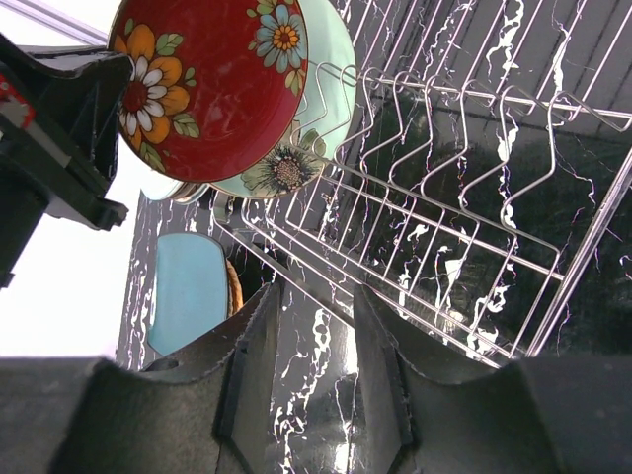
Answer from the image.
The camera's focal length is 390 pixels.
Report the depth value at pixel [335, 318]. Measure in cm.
roughly 40.7 cm
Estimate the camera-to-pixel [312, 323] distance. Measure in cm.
roughly 42.8 cm
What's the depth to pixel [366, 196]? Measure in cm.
roughly 37.9 cm
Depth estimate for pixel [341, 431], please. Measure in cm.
roughly 38.3 cm
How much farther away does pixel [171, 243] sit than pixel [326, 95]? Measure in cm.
roughly 16.2 cm
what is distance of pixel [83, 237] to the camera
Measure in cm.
roughly 79.8 cm
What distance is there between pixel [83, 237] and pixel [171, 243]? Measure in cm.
roughly 37.6 cm
